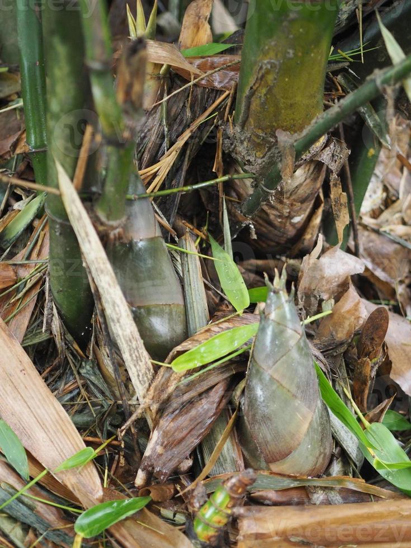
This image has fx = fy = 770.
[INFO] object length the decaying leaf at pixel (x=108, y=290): 26 cm
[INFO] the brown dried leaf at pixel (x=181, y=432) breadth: 5 cm
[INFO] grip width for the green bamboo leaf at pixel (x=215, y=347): 2 cm
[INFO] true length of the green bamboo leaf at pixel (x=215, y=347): 10 cm
